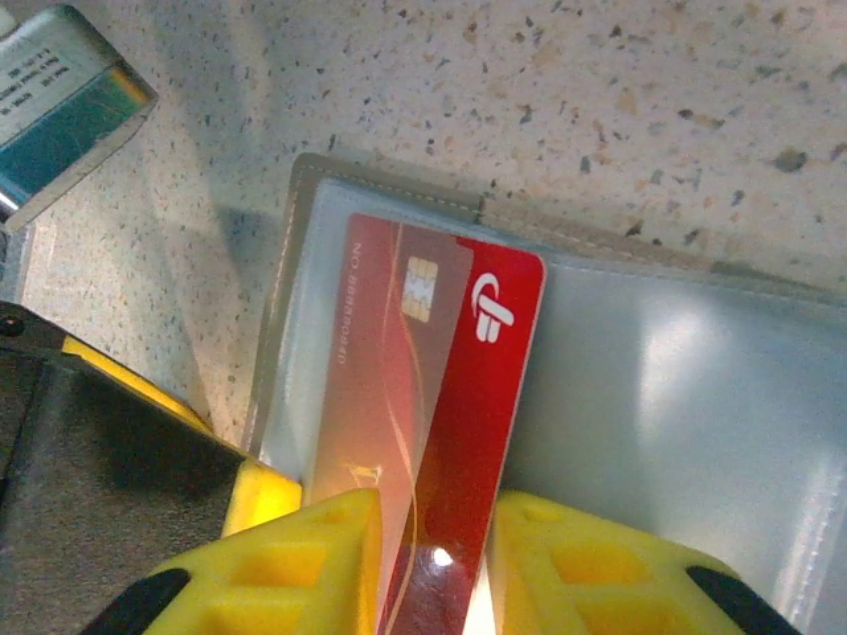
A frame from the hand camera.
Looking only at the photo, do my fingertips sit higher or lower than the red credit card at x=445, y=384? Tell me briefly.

In the photo, the fingertips appear lower than the red credit card at x=445, y=384.

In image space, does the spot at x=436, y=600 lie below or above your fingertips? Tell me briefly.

In the image, the spot at x=436, y=600 is below the fingertips.

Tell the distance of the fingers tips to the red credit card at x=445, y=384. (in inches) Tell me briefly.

The red credit card at x=445, y=384 is located 0.9 inches from the end effector's fingertips.

